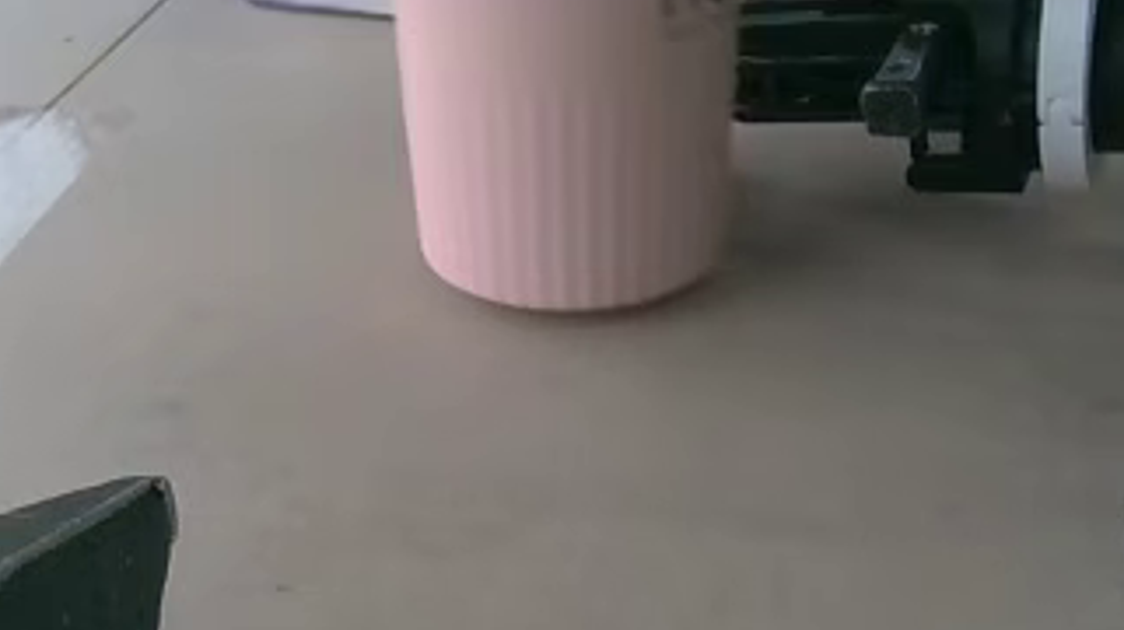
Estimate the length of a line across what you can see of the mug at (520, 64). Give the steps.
Actual size ≈ 7.3 cm
Endpoints: (400, 64), (733, 64)
Apparent size = 733 − 400 = 333 px
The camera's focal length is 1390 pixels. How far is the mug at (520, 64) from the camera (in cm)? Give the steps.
Distance from the camera = focal length × actual size ÷ apparent size = 1390 × 7.3 ÷ 333 = 30.5 cm
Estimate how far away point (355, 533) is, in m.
0.26
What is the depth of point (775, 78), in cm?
32.8
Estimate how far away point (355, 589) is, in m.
0.25
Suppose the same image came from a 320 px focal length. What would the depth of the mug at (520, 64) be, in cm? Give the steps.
Distance from the camera = focal length × actual size ÷ apparent size = 320 × 7.3 ÷ 333 = 7.0 cm
